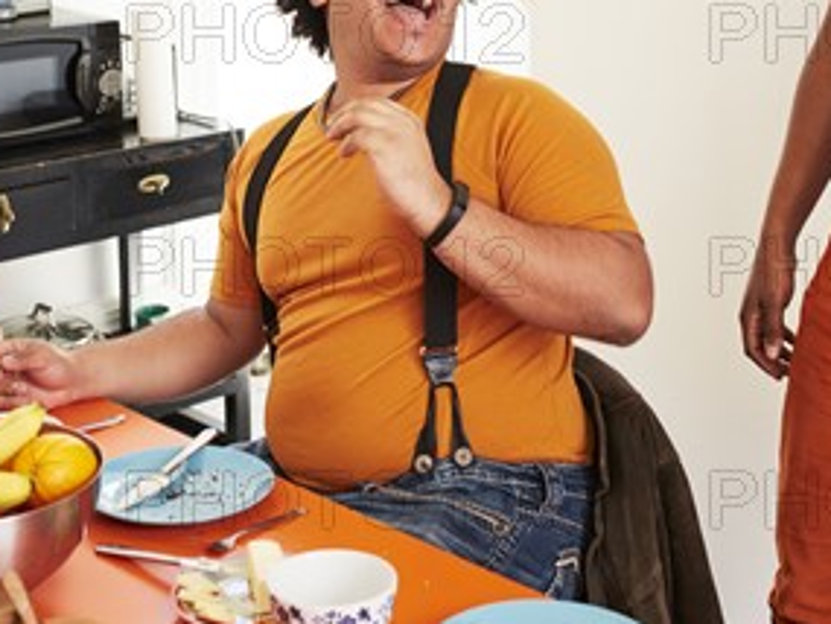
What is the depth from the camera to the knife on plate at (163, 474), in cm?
164.6
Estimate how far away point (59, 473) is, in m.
1.500
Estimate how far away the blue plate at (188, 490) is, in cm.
165.8
